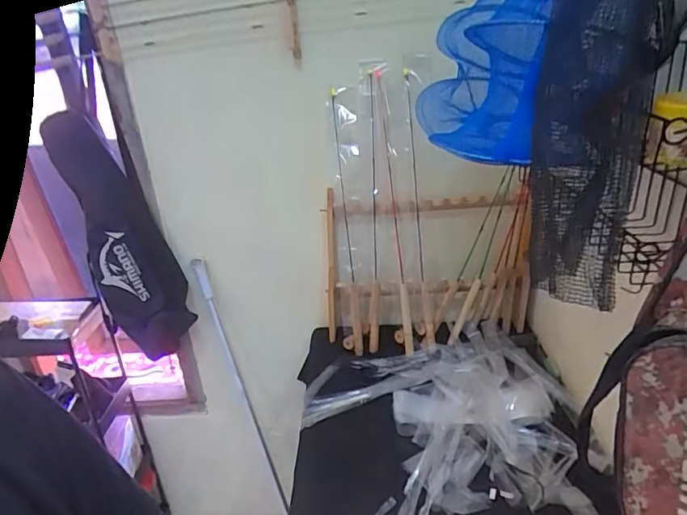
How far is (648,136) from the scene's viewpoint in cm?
52.5

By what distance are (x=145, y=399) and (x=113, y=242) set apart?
0.52 metres

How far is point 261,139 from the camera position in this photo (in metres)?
1.11

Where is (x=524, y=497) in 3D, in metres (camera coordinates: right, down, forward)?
(0.284, 0.378, 0.777)

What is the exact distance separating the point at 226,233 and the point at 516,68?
81.4 centimetres

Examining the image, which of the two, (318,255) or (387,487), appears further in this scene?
(318,255)

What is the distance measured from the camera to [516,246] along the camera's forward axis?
1135 mm

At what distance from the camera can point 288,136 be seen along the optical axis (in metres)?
1.08

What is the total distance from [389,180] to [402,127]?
125mm

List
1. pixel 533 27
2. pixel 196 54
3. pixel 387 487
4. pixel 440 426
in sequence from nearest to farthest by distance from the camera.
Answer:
pixel 533 27, pixel 387 487, pixel 440 426, pixel 196 54

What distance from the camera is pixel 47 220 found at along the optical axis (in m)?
1.35

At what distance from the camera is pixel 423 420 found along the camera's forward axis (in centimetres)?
94.3

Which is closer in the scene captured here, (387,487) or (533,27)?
(533,27)

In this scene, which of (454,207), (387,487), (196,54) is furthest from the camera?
(454,207)

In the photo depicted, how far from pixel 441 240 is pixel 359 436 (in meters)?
0.51

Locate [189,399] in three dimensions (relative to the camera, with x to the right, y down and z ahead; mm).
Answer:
(-431, 399, 1384)

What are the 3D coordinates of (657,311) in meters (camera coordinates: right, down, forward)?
(0.278, 0.048, 0.438)

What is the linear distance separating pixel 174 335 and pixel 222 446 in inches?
22.64

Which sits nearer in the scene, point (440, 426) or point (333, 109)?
point (440, 426)

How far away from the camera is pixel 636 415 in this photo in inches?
17.09

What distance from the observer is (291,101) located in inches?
40.47

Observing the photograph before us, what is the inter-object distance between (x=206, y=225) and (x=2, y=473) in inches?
40.36

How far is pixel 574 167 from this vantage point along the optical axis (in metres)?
0.69
